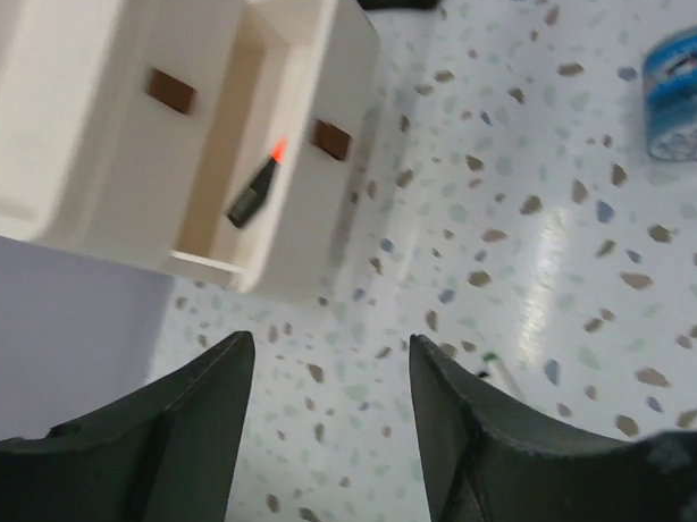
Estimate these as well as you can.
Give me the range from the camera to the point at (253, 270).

approximately 325 mm

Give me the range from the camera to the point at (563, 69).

approximately 396 mm

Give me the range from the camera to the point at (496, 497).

approximately 60 mm

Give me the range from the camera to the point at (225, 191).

approximately 446 mm

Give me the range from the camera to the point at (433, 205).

approximately 431 mm

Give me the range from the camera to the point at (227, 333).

approximately 527 mm

